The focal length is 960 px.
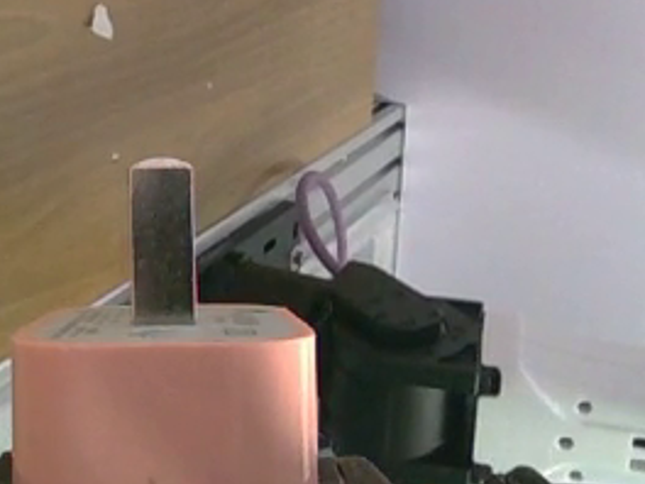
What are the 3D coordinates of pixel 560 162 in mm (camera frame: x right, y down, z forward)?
(167, -58, 720)

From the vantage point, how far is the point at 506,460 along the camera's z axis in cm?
43.5

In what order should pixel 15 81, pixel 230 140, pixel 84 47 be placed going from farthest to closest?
1. pixel 230 140
2. pixel 84 47
3. pixel 15 81

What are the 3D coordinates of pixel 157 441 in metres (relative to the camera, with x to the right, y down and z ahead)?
(-0.014, 0.016, 0.079)

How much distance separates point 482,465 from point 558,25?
35.8 centimetres

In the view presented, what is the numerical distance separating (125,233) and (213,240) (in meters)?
0.081

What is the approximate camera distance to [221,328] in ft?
0.291

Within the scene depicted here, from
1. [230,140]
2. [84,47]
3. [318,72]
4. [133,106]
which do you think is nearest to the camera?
[84,47]

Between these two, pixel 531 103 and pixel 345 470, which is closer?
pixel 345 470

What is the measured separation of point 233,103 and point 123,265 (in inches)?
4.68

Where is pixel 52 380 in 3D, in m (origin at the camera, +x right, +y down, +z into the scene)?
(-0.023, 0.012, 0.080)

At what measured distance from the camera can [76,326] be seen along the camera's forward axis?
0.089m

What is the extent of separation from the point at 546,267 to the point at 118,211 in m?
0.421

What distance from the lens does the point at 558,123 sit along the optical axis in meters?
0.709

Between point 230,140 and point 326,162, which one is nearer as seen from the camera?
point 230,140

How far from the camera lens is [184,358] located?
7.9cm

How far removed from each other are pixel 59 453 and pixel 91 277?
34.1cm

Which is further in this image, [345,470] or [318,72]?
[318,72]

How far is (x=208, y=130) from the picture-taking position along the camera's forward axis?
0.484 metres

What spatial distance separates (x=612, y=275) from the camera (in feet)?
2.422

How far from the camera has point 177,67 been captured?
444mm

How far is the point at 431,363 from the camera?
1.391ft

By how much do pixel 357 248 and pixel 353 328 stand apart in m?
0.275
